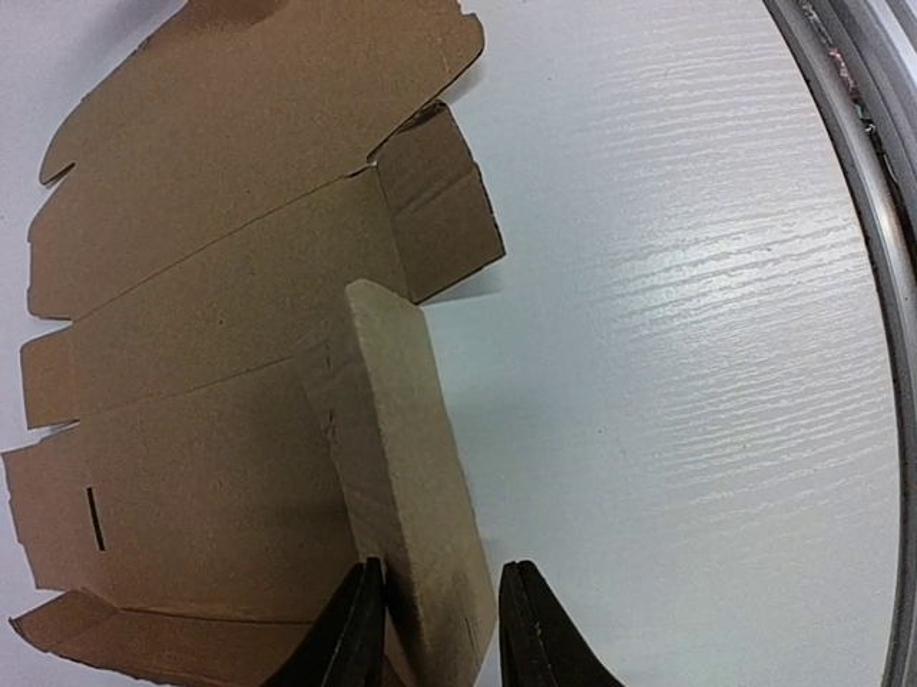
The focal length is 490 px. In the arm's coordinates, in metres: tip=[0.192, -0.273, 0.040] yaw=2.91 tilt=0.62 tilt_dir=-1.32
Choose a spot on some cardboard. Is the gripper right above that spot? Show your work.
Cardboard: pixel (268, 158)
Where the gripper would land: (443, 586)
Error right in the image ≈ -0.077 m
Error up in the image ≈ 0.122 m
Image right, in the arm's axes = (cos(yaw), sin(yaw)) = (cos(2.91), sin(2.91)) = (-0.973, 0.230)
Image up, in the arm's axes = (-sin(yaw), cos(yaw)) = (-0.230, -0.973)
Move = error right × image right + error up × image up = -0.077 × (-0.973, 0.230) + 0.122 × (-0.230, -0.973) = (0.047, -0.136) m
Goal = tip + move = (0.192, -0.273) + (0.047, -0.136) = (0.239, -0.409) m
Distance to move = √(0.047² + (-0.136)²) = 0.144 m
Lined up (within 0.02 m)? 0.144 ≥ 0.02, so no
